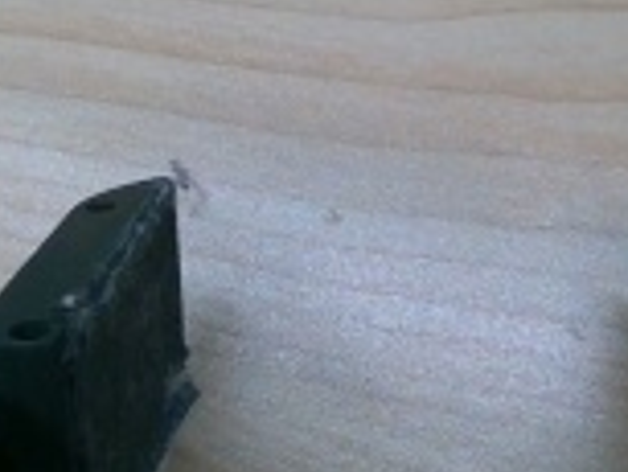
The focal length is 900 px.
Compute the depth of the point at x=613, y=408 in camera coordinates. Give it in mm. Approximately 104 millimeters
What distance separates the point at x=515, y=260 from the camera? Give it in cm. Approximately 11 centimeters
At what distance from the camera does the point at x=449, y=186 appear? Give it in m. Approximately 0.12 meters
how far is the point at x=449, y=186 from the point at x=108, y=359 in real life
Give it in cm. Approximately 6 centimeters
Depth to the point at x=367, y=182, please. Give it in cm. Approximately 12 centimeters
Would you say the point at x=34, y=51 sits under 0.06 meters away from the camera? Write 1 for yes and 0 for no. 0
